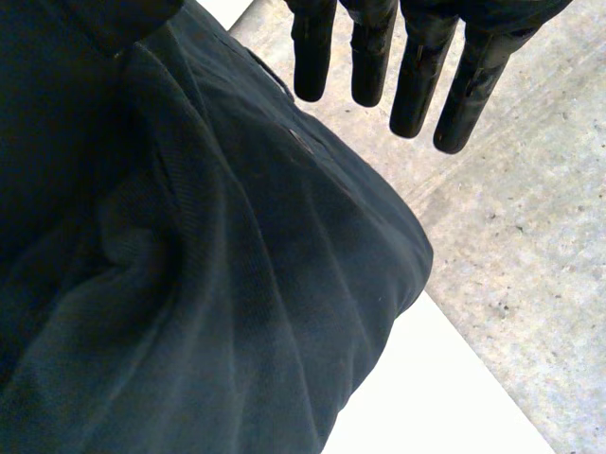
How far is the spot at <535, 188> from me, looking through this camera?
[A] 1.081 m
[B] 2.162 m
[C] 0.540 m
[C] 0.540 m
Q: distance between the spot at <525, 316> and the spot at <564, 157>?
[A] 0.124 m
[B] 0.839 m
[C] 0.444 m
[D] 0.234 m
[D] 0.234 m
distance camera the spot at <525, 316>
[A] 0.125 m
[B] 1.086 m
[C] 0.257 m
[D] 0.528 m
[D] 0.528 m
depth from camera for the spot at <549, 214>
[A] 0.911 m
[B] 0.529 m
[B] 0.529 m
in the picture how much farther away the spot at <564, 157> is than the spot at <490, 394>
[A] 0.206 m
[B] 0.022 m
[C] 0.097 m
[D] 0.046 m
[C] 0.097 m
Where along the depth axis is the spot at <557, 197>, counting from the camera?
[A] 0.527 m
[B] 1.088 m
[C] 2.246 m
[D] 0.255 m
[A] 0.527 m
